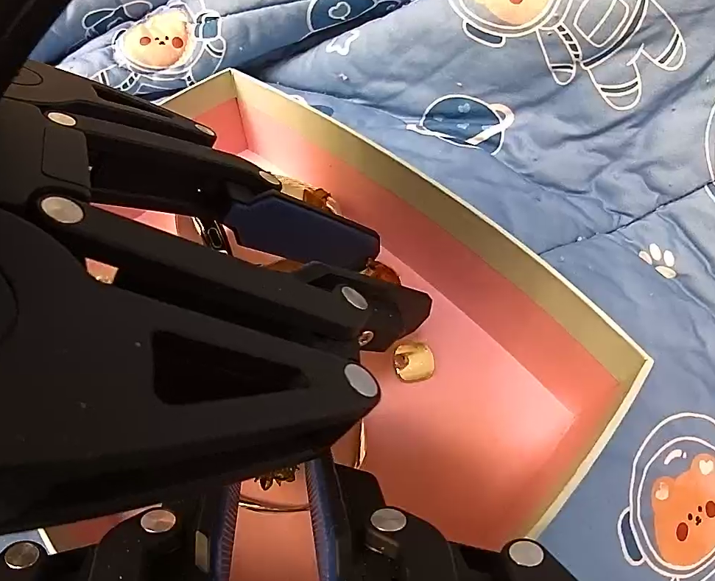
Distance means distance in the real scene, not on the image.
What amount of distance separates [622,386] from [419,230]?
8.6 cm

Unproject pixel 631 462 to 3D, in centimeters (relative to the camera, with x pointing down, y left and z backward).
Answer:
(5.8, -10.2, -13.4)

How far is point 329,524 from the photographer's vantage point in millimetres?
76

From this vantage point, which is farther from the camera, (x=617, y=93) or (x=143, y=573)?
(x=617, y=93)

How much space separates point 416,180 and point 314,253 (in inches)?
1.61

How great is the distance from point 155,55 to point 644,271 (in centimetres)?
27.6

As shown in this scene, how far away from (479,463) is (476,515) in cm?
1.7

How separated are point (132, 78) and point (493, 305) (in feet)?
0.736

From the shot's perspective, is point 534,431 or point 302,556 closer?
point 302,556

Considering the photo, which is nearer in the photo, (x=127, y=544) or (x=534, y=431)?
(x=127, y=544)

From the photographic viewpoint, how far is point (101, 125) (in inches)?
3.32

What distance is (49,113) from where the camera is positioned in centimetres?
7.4

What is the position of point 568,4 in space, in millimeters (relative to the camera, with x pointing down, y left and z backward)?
(-125, -99, -155)

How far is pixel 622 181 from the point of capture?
0.190m

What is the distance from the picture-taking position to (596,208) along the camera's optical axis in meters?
0.197

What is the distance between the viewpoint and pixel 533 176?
20.9 centimetres

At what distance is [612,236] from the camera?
190 millimetres

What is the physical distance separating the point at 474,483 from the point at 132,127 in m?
0.145

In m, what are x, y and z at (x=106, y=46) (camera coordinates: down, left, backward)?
(-0.153, 0.144, -0.214)

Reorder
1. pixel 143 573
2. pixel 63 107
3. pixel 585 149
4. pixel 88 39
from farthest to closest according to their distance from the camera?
pixel 88 39 → pixel 585 149 → pixel 63 107 → pixel 143 573

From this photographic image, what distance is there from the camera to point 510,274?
135 mm

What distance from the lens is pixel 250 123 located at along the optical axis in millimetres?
199

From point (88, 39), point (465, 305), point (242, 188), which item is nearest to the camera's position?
point (242, 188)
